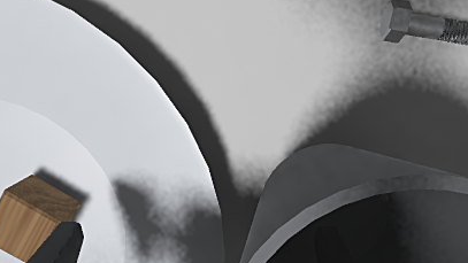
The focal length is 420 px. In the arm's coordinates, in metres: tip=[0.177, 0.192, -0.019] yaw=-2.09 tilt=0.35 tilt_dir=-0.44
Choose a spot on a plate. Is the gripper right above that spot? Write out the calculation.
Plate: pixel (0, 120)
Spot straight below the gripper: (203, 214)
Offset right in the image ≈ -0.082 m
Offset up in the image ≈ 0.031 m
Image right, in the arm's axes = (cos(yaw), sin(yaw)) = (cos(-2.09), sin(-2.09)) = (-0.496, -0.868)
Image up, in the arm's axes = (-sin(yaw), cos(yaw)) = (0.868, -0.496)
Move = offset right · image right + offset up · image up = -0.082 · (-0.496, -0.868) + 0.031 · (0.868, -0.496) = (0.068, 0.056) m
Goal = tip + move = (0.177, 0.192) + (0.068, 0.056) = (0.245, 0.248) m
Length of the move = √(0.068² + 0.056²) = 0.088 m
Lined up (within 0.02 m)? 0.088 ≥ 0.02, so no
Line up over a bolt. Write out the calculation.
Bolt: pixel (431, 26)
Spot straight below the gripper: (203, 214)
Offset right in the image ≈ 0.080 m
Offset up in the image ≈ 0.068 m
Image right, in the arm's axes = (cos(yaw), sin(yaw)) = (cos(-2.09), sin(-2.09)) = (-0.496, -0.868)
Image up, in the arm's axes = (-sin(yaw), cos(yaw)) = (0.868, -0.496)
Move = offset right · image right + offset up · image up = 0.080 · (-0.496, -0.868) + 0.068 · (0.868, -0.496) = (0.019, -0.103) m
Goal = tip + move = (0.177, 0.192) + (0.019, -0.103) = (0.196, 0.089) m
Length of the move = √(0.019² + (-0.103)²) = 0.105 m
Lined up already (within 0.02 m)? 0.105 ≥ 0.02, so no
